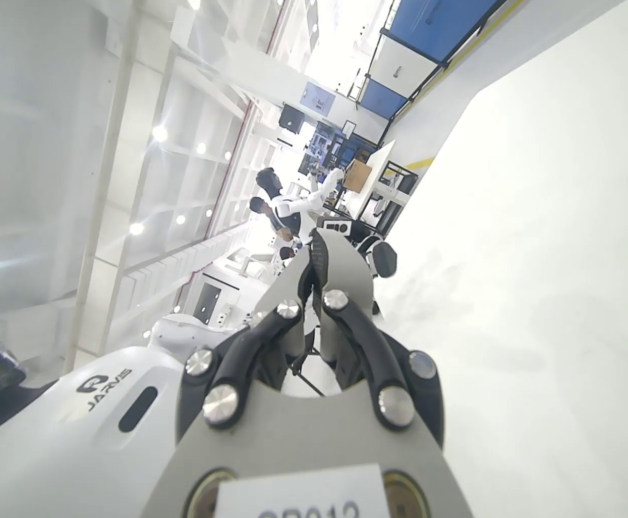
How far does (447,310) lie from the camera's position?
35.2 cm

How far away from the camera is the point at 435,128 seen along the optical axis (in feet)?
7.79

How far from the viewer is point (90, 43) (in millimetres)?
2477

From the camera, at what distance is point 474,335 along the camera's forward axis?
291 mm

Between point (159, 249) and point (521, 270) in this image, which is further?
point (159, 249)

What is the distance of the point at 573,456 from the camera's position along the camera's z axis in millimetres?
168

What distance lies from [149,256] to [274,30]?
5.42 m

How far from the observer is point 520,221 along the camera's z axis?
293mm

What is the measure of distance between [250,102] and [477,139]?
6.02 metres

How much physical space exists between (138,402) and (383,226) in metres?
2.23

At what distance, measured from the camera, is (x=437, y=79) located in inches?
117.31

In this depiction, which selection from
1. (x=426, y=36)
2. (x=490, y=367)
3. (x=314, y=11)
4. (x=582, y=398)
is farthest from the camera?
(x=314, y=11)

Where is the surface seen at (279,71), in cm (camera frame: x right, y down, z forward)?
(-53.3, -306.1, 353.2)

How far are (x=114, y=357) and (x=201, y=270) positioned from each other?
234.50 inches

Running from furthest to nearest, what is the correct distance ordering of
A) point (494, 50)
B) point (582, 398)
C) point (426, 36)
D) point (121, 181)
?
point (121, 181) > point (426, 36) > point (494, 50) > point (582, 398)

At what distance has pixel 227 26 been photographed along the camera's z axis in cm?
367.2

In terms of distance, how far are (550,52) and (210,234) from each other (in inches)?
247.57

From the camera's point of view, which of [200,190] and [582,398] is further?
[200,190]

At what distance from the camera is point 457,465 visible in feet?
0.80

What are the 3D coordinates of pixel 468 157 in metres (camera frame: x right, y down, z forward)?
(0.333, -0.219, 0.468)

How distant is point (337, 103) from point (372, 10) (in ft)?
7.53

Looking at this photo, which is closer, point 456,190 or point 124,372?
point 124,372

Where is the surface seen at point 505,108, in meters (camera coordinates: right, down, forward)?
(0.371, -0.293, 0.417)
